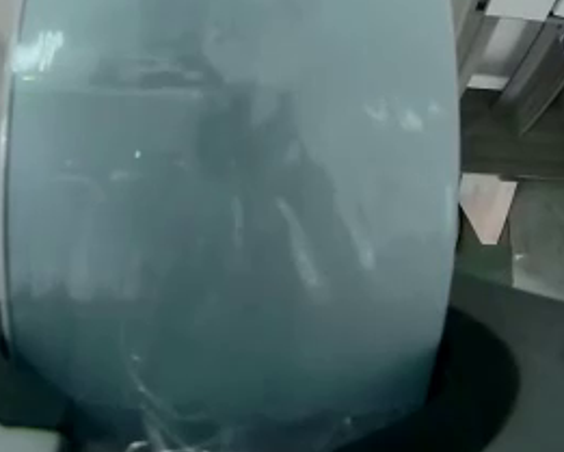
Prompt: At what distance from the camera does the folder located at x=230, y=63 appear?
1. 0.033 meters
2. 0.056 meters
Response: 2.

Prompt: At what distance from the camera does pixel x=258, y=31 appear?
1. 0.017 meters
2. 0.010 meters
3. 0.031 meters
4. 0.056 meters
Response: 4.

Prompt: At what distance from the camera does pixel x=394, y=247 appear?
1. 0.036 meters
2. 0.018 meters
3. 0.072 meters
4. 0.009 meters
Response: 3.

